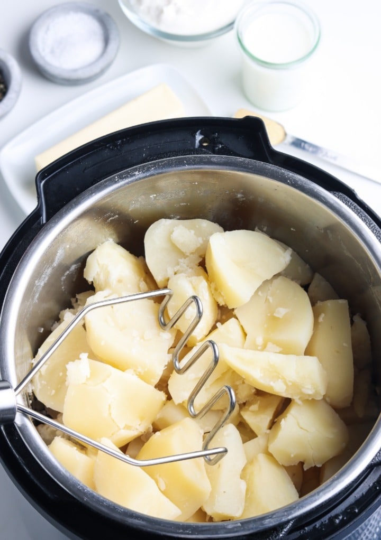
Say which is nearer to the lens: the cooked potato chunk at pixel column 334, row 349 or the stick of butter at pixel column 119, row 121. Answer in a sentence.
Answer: The cooked potato chunk is closer to the camera.
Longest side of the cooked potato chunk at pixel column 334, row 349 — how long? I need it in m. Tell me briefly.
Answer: Around 0.060 m long.
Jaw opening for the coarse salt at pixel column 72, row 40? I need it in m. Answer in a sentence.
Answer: I'd estimate 0.050 m.
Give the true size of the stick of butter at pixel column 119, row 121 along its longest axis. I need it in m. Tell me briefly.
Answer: Maybe 0.110 m.
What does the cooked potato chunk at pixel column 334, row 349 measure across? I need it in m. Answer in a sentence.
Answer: It measures about 0.026 m.
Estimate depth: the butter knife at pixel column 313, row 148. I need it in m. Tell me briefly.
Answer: Roughly 0.630 m from the viewpoint.
